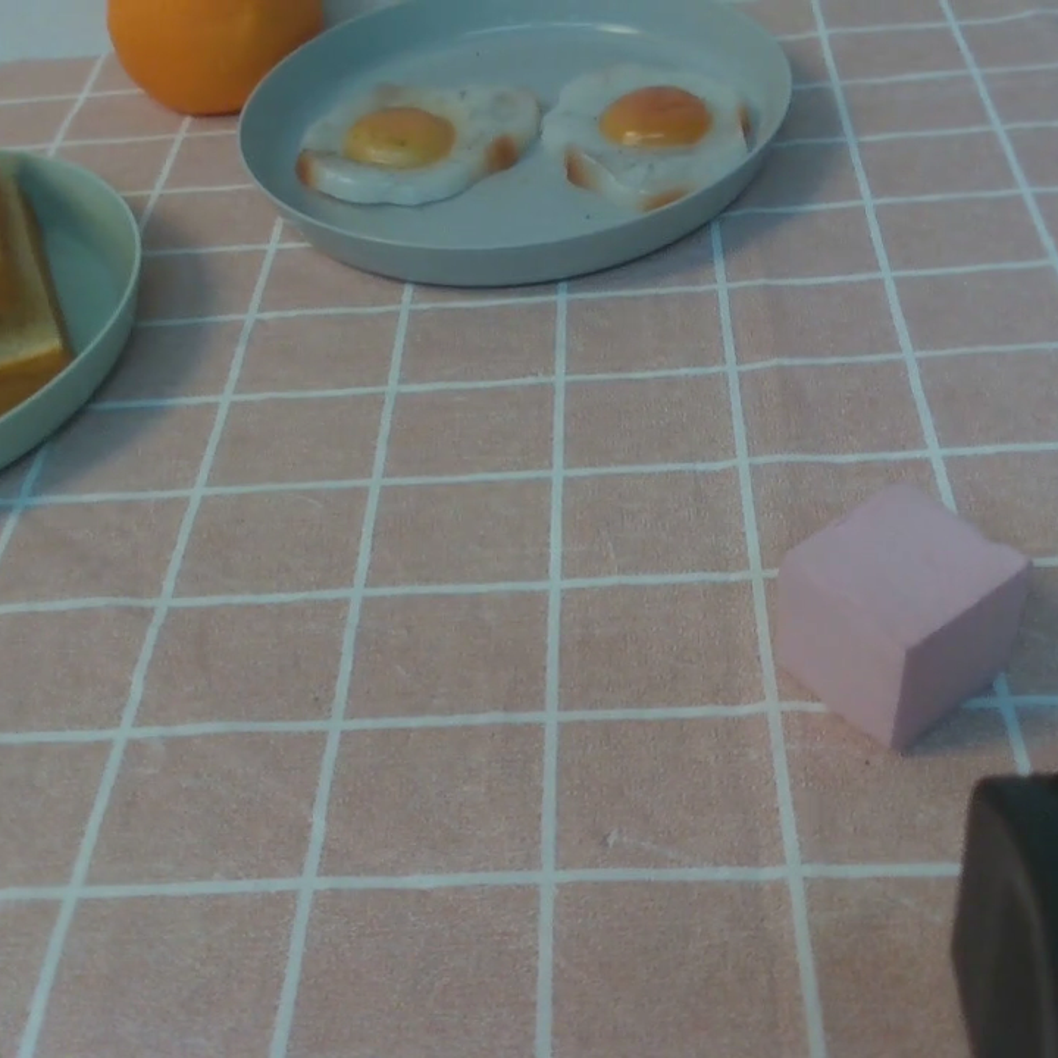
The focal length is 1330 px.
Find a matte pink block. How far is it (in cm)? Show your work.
Position in the image: (900, 585)
Edge pixels: (797, 545), (994, 677)
Size in pixels = √((994 - 797)² + (677 - 545)²) = 237 px
Real size ≈ 5.1 cm
Distance from the camera = focal length × real size / size in pixels = 1330 × 5.1 / 237 = 28.6 cm
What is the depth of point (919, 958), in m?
0.245
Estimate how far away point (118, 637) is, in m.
0.324
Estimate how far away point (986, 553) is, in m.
0.265
